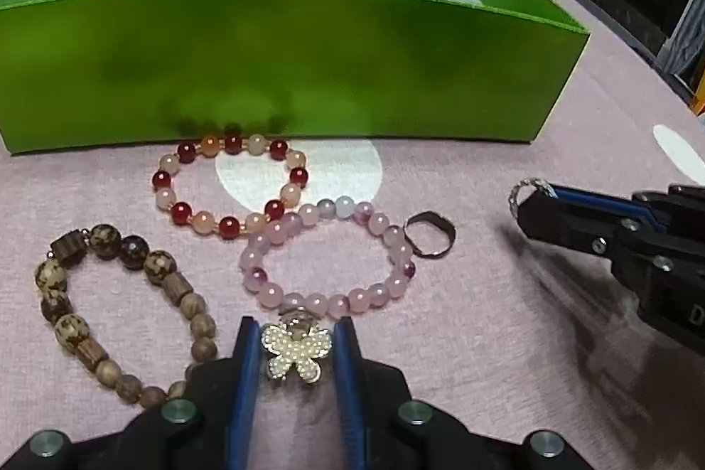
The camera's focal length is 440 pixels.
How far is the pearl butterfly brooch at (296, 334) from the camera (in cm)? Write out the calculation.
True span: about 1.9 cm
Edge pixels: (293, 370), (299, 309)
Apparent span = sqrt((299 - 293)^2 + (370 - 309)^2) = 61 px
Distance = focal length * true span / apparent span = 440 * 1.9 / 61 = 13.7 cm
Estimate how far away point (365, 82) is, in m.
0.174
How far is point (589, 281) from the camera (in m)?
0.163
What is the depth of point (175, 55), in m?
0.150
